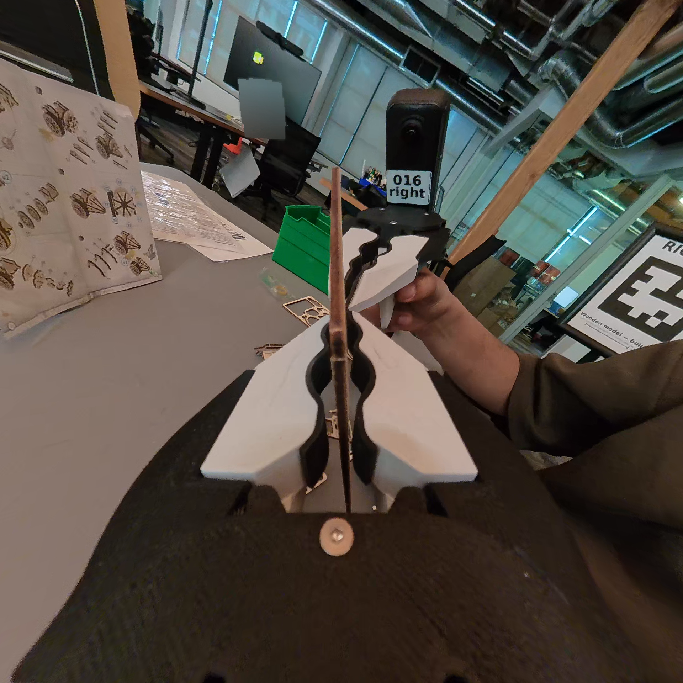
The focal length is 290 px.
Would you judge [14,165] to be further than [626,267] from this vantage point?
No

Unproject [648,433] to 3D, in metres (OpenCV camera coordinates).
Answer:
(0.284, 0.085, 0.266)

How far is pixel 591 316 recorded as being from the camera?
0.743 metres

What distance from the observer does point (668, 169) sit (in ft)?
9.225

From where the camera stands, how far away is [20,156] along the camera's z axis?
0.196 m

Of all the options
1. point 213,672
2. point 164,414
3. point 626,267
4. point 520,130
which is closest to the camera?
point 213,672

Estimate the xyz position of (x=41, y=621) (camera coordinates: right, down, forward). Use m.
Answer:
(-0.129, 0.121, 0.123)

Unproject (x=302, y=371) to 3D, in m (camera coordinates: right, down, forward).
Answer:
(-0.013, 0.010, 0.094)

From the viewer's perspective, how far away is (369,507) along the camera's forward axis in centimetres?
24.9

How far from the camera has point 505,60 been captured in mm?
3854

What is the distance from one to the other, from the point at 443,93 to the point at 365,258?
12.6 centimetres

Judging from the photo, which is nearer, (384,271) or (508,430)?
(384,271)

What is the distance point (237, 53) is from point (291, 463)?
6889 millimetres

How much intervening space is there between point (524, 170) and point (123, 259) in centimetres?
297.4

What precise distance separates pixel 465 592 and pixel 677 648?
28.8 centimetres

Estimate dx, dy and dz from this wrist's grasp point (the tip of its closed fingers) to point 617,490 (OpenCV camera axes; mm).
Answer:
(251, 150, 108)

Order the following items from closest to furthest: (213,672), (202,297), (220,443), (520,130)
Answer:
(213,672), (220,443), (202,297), (520,130)

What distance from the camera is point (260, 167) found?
3.007m

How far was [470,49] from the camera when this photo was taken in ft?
12.847

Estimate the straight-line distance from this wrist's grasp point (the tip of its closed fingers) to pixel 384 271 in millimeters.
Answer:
45

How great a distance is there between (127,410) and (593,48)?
467.0cm

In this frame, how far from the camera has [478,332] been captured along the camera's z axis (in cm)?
35.0

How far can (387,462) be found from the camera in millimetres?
68

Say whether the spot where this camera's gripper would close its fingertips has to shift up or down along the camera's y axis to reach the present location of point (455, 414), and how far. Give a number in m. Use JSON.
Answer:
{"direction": "down", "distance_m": 0.035}

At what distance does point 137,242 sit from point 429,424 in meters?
0.354

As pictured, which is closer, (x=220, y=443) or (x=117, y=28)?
(x=220, y=443)

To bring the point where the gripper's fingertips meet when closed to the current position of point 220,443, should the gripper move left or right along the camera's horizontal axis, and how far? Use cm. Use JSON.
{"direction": "left", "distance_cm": 3.0}
